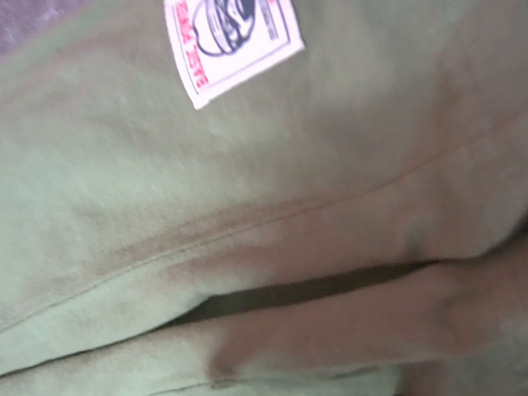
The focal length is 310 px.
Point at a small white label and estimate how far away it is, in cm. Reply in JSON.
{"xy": [232, 21], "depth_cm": 9.6}
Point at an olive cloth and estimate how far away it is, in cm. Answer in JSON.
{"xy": [69, 206], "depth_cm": 11.4}
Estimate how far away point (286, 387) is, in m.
0.111
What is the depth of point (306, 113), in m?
0.096
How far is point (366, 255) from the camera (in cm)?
9.6
